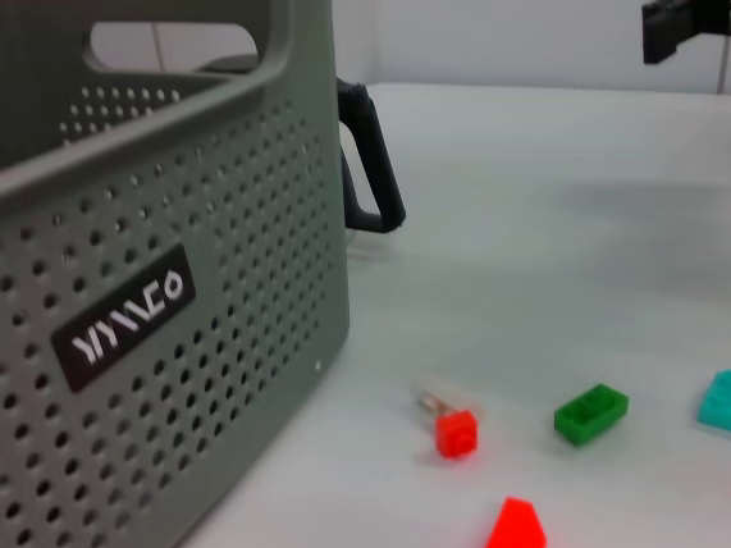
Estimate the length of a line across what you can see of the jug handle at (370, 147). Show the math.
Real span: about 8.9 cm
Edges: (367, 88), (376, 232)
Span in pixels = sqrt((376 - 367)^2 + (232 - 88)^2) = 144 px
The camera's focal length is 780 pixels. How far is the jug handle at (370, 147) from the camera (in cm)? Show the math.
Distance = focal length * real span / span in pixels = 780 * 8.9 / 144 = 48.2 cm
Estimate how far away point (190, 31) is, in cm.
62.9
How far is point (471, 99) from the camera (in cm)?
84.8
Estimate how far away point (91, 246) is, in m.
0.22
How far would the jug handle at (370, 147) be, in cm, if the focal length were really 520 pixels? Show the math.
Distance = focal length * real span / span in pixels = 520 * 8.9 / 144 = 32.1 cm
